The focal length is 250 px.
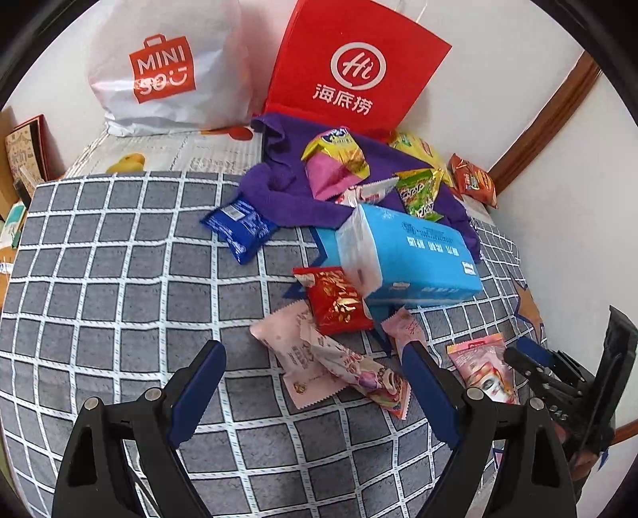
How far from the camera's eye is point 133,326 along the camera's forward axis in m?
0.148

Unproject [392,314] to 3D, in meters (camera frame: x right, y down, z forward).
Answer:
(0.080, 0.039, 0.242)

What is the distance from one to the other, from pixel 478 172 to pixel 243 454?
2.520 ft

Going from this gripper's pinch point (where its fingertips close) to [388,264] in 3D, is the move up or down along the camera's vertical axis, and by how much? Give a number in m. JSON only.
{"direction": "up", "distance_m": 0.044}

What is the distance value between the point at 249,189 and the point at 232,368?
16.2cm

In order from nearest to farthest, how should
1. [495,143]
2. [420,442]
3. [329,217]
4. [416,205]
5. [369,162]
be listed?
1. [420,442]
2. [329,217]
3. [416,205]
4. [369,162]
5. [495,143]

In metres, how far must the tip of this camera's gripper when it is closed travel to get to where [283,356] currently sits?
0.046

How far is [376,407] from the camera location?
179 millimetres

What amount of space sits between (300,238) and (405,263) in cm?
10.6

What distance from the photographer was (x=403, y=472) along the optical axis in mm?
156

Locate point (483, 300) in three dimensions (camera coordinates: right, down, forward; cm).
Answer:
(26.3, 3.7, 31.5)

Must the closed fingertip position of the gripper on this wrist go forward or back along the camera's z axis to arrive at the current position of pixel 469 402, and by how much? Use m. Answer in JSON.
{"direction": "back", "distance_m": 0.068}

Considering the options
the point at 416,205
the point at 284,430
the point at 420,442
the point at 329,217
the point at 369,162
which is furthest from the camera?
the point at 369,162

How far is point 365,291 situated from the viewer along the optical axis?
8.04 inches

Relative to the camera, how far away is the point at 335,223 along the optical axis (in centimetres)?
25.0

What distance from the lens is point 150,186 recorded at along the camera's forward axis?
20.3cm

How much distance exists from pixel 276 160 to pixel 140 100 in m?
0.224

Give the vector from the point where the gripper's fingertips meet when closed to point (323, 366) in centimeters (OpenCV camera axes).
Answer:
(0.7, 3.2, 4.2)

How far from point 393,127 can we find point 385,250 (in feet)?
0.984

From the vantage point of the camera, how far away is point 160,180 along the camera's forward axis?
0.210 m

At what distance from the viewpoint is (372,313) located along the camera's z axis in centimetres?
22.8

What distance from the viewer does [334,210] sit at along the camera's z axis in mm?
237

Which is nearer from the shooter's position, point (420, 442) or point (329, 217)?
point (420, 442)

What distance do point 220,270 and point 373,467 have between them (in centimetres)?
21.2

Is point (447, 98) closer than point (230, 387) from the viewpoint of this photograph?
No

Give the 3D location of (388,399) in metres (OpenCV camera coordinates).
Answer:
(0.060, 0.099, 0.173)
